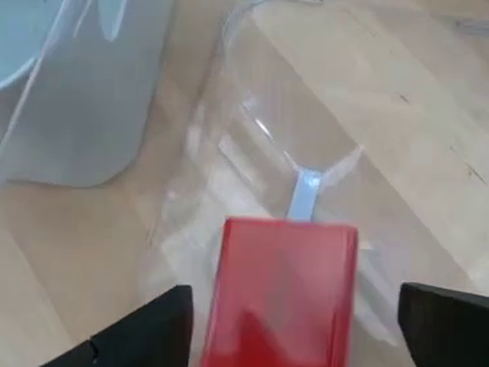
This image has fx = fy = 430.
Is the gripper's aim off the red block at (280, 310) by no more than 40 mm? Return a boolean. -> true
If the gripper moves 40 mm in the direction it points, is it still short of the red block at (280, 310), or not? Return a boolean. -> false
